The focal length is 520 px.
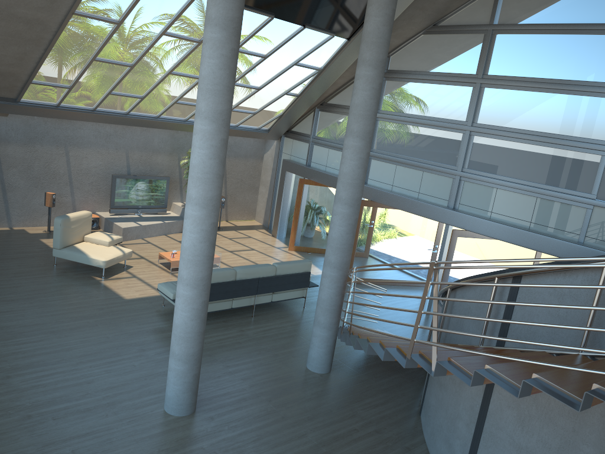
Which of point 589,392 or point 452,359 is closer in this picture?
point 589,392

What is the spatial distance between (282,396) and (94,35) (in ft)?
21.9

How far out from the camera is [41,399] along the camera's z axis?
611 cm

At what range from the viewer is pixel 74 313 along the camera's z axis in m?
8.45

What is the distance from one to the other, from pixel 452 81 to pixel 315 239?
224 inches

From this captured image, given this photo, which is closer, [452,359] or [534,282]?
[452,359]

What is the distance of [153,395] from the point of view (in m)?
6.53

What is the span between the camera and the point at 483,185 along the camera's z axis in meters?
9.95

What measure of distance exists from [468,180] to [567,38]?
291 cm

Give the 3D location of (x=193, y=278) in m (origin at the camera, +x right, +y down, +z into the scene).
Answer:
(-1.21, 0.57, 5.82)

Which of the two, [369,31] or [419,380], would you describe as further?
[419,380]

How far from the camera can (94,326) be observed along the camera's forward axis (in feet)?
26.6

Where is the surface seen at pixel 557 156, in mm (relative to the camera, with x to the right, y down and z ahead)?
(4368, -1200, 8977)

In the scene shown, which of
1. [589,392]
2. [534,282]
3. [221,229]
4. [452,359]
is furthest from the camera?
[221,229]

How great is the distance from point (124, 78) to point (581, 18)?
27.6ft

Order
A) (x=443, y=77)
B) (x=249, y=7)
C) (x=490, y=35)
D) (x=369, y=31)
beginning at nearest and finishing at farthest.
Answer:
(x=369, y=31)
(x=249, y=7)
(x=490, y=35)
(x=443, y=77)

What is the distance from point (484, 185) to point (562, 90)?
2.08 metres

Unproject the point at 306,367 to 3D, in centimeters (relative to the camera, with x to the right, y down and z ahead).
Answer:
(6, 210, 786)

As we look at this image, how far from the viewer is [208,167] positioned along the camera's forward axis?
5.56 m

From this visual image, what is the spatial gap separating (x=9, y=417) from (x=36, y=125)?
8332mm

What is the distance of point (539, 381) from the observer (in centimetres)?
311

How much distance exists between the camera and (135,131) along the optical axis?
13.7 m

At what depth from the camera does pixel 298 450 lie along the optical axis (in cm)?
592
